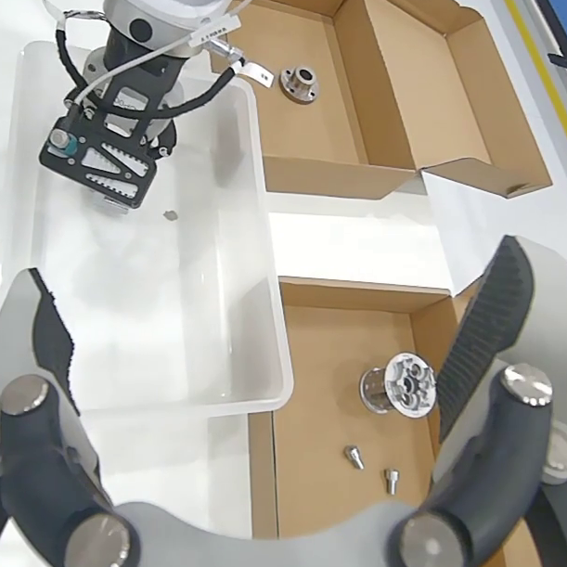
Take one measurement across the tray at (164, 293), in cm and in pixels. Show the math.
True size ≈ 21.4 cm
Edges: (7, 246), (267, 210)
Size in pixels = √((267 − 7)² + (246 − 210)²) = 262 px
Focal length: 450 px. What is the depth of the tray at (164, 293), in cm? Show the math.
Depth = focal length × true size / size in pixels = 450 × 21.4 / 262 = 36.8 cm
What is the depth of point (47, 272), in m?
0.366
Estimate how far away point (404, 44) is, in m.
0.608
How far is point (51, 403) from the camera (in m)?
0.078
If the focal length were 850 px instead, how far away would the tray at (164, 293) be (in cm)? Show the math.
Depth = focal length × true size / size in pixels = 850 × 21.4 / 262 = 69.4 cm
